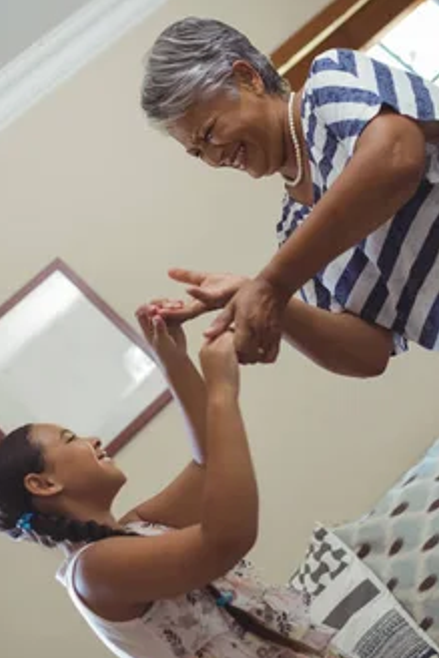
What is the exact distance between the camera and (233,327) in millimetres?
1357

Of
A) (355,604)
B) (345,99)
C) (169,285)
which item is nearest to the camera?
(345,99)

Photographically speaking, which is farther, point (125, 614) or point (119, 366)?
point (119, 366)

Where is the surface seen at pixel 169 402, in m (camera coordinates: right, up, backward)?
(-0.13, -0.19, -2.74)

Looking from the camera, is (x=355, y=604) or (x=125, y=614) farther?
(x=355, y=604)

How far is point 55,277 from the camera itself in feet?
9.03

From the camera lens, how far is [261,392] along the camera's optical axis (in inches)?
111

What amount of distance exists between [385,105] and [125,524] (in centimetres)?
71

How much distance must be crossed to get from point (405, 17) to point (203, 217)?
3.05 feet

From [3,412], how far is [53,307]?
0.29m

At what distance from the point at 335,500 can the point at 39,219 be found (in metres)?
1.07

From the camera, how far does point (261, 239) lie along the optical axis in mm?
2900

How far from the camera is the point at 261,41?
301cm

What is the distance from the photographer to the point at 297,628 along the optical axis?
5.20 ft

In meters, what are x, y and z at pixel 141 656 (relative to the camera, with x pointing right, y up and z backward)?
(-0.11, -0.44, -1.45)

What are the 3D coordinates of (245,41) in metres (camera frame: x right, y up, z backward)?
(0.04, 0.42, -1.54)

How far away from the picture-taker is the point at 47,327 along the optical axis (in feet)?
8.91

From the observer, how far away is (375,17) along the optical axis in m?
3.10

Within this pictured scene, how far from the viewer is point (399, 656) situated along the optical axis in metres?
2.24

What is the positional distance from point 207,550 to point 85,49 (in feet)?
6.19

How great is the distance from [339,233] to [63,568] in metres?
0.61

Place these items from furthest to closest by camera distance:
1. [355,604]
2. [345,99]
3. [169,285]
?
[169,285], [355,604], [345,99]
